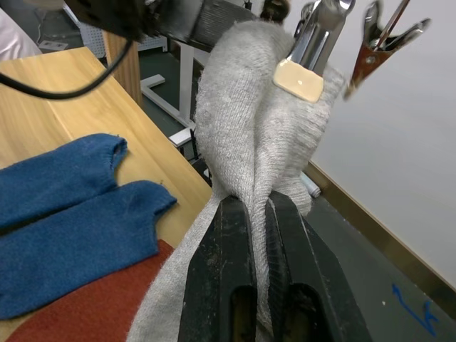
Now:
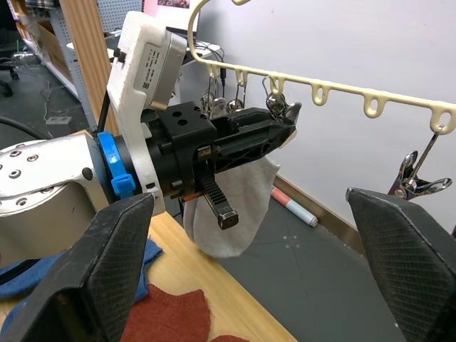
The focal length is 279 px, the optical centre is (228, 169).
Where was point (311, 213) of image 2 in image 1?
[314, 183]
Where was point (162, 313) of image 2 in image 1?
hidden
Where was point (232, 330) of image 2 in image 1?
hidden
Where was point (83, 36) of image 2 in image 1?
out of view
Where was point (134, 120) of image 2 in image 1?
out of view
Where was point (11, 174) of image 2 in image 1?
out of view
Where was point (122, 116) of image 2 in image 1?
out of view
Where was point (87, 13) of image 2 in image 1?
out of view
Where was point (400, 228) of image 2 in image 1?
on the gripper
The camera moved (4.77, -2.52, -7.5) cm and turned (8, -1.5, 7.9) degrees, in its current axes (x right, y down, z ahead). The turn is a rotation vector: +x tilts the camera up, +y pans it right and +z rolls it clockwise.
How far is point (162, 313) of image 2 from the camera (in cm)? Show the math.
Same point in image 1: hidden, so can't triangulate
Estimated depth: about 30.9 cm
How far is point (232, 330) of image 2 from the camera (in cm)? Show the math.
Same point in image 1: hidden, so can't triangulate
Estimated depth: about 30.3 cm
